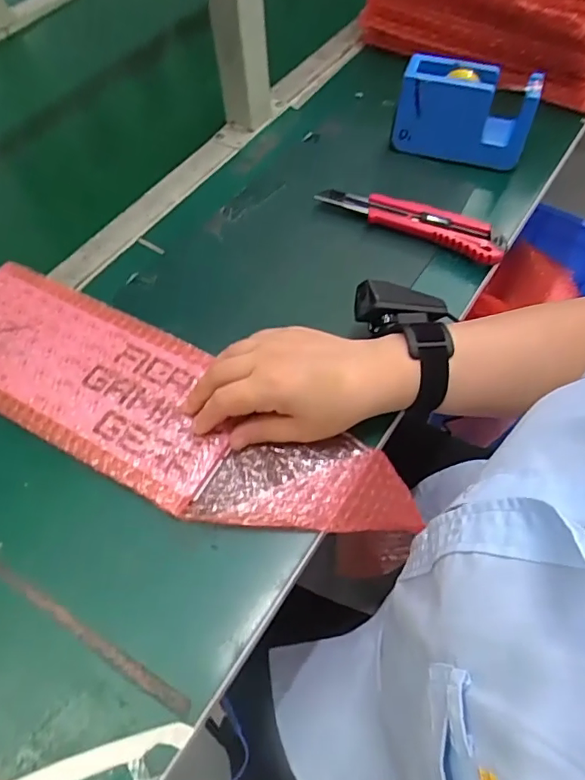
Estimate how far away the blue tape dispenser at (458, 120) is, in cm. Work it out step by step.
Edge pixels: (398, 98), (532, 123)
True span parallel to the image plane ≈ 13.8 cm
Span in pixels = √((532 − 398)² + (123 − 98)²) = 136 px
Focal length ≈ 540 px
Distance from the camera = focal length × true span ÷ span in pixels = 540 × 13.8 ÷ 136 = 54.8 cm
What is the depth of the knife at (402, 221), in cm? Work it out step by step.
Edge pixels: (324, 190), (504, 255)
True span parallel to the image plane ≈ 18.0 cm
Span in pixels = √((504 − 324)² + (255 − 190)²) = 191 px
Distance from the camera = focal length × true span ÷ span in pixels = 540 × 18.0 ÷ 191 = 50.9 cm
